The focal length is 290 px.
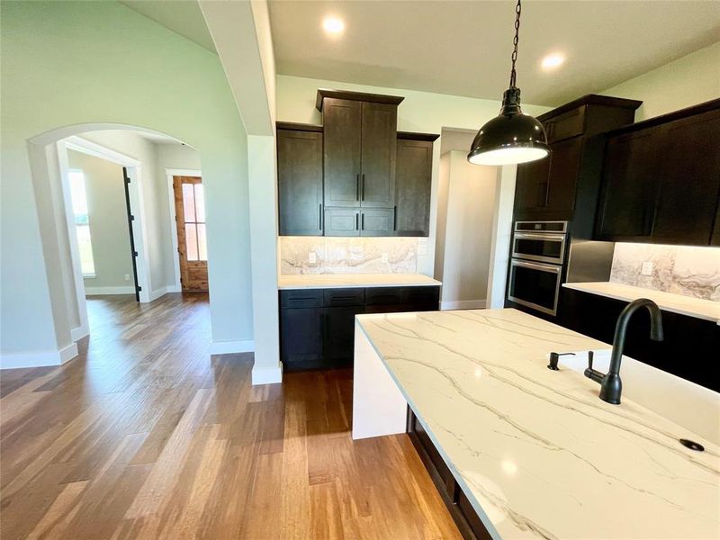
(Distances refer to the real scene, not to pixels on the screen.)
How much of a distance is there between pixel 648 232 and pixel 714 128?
815 mm

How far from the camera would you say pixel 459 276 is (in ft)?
16.8

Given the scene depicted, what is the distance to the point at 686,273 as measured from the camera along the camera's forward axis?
2.46 meters

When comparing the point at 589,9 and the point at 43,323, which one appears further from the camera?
the point at 43,323

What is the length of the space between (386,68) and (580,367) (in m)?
2.92

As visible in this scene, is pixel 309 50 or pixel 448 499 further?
pixel 309 50

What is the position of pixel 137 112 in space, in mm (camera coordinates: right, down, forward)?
(-2157, -1530, 2771)

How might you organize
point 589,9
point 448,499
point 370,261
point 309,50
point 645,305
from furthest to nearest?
point 370,261 → point 309,50 → point 589,9 → point 448,499 → point 645,305

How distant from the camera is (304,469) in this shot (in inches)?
69.4

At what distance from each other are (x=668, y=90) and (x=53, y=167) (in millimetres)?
6194

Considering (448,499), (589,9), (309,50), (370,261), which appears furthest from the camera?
(370,261)

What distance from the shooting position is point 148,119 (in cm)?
280

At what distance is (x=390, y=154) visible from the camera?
9.69ft

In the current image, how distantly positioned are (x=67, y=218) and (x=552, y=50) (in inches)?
212

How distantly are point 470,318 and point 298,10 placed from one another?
2452 millimetres

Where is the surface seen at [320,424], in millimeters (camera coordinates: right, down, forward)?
(-296, 1167, 2164)

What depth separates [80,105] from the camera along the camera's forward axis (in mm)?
2666

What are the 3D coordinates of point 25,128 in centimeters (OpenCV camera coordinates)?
(-306, -130, 262)

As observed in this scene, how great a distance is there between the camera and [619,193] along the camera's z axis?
8.79ft

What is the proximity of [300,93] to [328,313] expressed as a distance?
232 cm

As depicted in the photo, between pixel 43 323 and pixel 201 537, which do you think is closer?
pixel 201 537

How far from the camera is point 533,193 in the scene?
3287 mm

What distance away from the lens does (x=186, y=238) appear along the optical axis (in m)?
5.95
